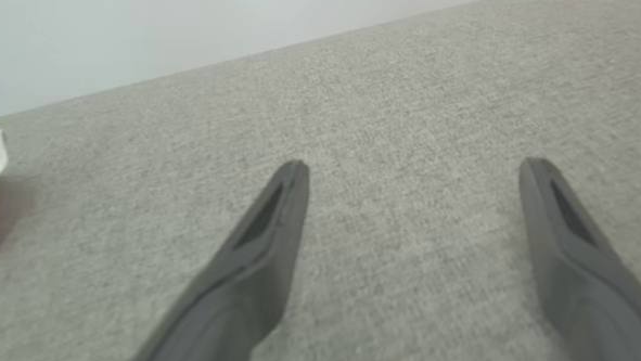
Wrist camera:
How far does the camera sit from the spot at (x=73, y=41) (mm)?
Approximately 400 mm.
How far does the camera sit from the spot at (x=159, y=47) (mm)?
Approximately 411 mm.
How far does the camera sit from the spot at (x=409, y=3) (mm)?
Approximately 425 mm.
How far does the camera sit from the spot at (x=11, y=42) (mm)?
Approximately 393 mm.
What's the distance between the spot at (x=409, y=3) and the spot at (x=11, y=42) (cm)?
29.2 cm or so.
